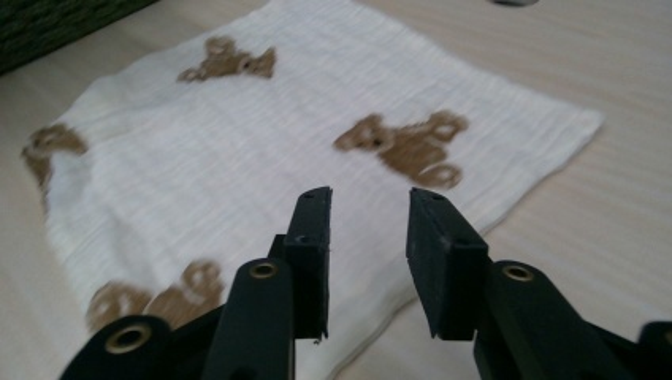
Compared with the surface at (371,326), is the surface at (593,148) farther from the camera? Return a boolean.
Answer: True
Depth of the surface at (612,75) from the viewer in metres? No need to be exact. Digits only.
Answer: 0.23
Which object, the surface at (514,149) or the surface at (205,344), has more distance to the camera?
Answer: surface at (514,149)
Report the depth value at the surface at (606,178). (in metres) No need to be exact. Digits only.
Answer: 0.19
